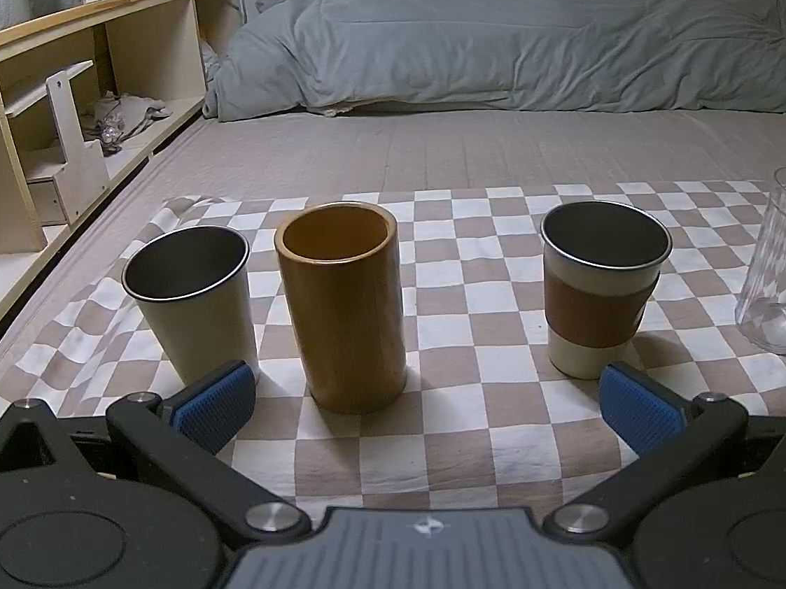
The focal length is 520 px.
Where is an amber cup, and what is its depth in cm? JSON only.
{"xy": [341, 307], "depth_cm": 27.7}
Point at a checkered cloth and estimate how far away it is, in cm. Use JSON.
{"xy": [471, 440], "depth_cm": 30.1}
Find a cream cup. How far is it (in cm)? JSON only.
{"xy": [192, 301], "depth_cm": 26.8}
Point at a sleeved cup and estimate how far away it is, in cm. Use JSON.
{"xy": [602, 296], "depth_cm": 29.2}
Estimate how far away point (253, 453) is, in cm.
29.3
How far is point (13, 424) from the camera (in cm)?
6.9
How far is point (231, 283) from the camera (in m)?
0.283
